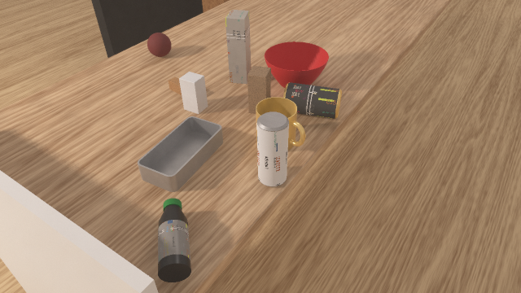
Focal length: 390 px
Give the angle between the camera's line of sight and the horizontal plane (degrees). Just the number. 40
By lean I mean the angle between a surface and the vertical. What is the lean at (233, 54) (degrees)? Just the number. 0
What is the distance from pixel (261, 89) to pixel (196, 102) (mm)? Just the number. 150
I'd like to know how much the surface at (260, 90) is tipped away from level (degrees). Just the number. 90
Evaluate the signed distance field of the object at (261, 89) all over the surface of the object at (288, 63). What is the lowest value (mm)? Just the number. 47
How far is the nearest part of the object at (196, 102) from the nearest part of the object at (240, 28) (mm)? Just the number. 117
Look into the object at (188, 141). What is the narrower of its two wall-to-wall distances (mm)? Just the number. 78
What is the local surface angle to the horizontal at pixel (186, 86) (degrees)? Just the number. 90
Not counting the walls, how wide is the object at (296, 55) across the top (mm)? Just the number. 154
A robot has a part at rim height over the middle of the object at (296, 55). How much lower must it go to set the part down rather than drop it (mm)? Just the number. 67
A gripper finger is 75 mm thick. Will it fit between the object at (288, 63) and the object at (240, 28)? no
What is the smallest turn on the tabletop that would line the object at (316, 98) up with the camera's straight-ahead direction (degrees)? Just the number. 74
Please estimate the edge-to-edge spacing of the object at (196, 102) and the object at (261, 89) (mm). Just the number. 101
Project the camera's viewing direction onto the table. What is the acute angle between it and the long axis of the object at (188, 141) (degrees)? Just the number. 28
